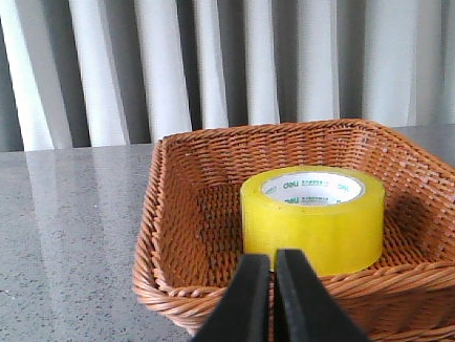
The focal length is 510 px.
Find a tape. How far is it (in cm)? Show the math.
Position in the image: (318, 210)
Edges: (242, 217), (382, 223)
Span in pixels = √((382 − 242)² + (223 − 217)²) = 140 px
Real span ≈ 10.3 cm
Distance = focal length × real span ÷ span in pixels = 510 × 10.3 ÷ 140 = 37.5 cm
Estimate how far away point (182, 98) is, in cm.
78.6
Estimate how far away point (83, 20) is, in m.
0.717
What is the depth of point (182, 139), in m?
0.546
